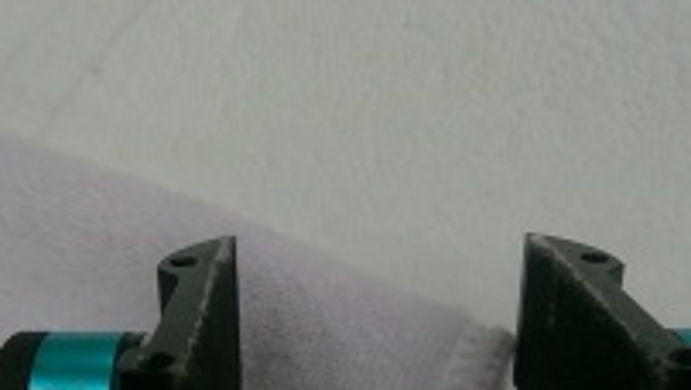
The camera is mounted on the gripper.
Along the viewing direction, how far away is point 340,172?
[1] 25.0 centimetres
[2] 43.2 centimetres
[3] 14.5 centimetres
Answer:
3
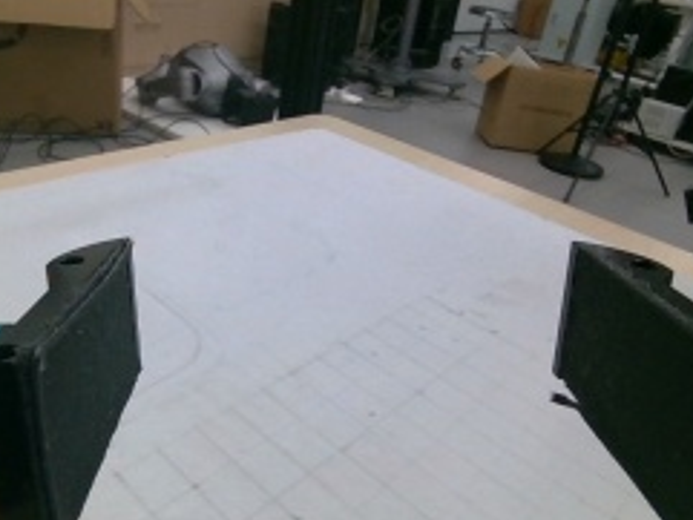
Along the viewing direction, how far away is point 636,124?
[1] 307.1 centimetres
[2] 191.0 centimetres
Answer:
1
